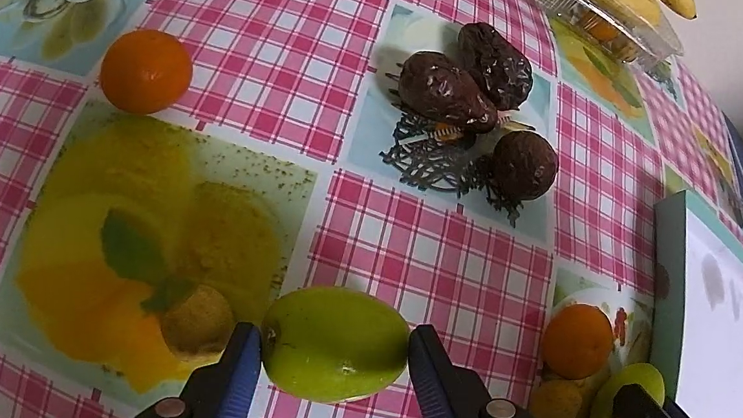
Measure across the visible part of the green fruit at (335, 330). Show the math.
Real size ≈ 3.6 cm
Edges: (335, 286), (335, 401)
Size in the image = 401 − 286 = 115 px
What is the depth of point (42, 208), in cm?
13.4
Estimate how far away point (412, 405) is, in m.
0.147
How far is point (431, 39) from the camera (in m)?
0.206
